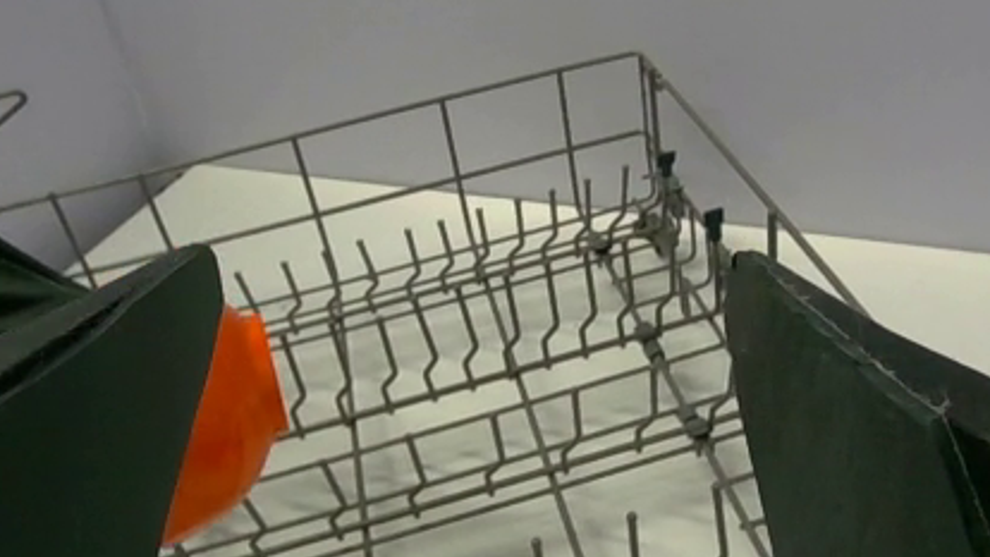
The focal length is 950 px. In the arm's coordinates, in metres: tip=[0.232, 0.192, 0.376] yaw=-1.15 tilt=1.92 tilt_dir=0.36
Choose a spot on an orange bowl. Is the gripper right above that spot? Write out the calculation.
Orange bowl: pixel (223, 412)
Going straight down, the gripper lands: below the picture
Error right in the picture ~ -0.135 m
Error up in the picture ~ 0.142 m
Picture right, in the arm's axes = (cos(yaw), sin(yaw)) = (cos(-1.15), sin(-1.15)) = (0.408, -0.913)
Picture up, in the arm's axes = (-sin(yaw), cos(yaw)) = (0.913, 0.408)
Move = error right * picture right + error up * picture up = -0.135 * (0.408, -0.913) + 0.142 * (0.913, 0.408) = (0.075, 0.181) m
Goal = tip + move = (0.232, 0.192) + (0.075, 0.181) = (0.307, 0.373) m
Length of the move = sqrt(0.075**2 + 0.181**2) = 0.196 m
Lined up (within 0.02 m)? 0.196 >= 0.02, so no
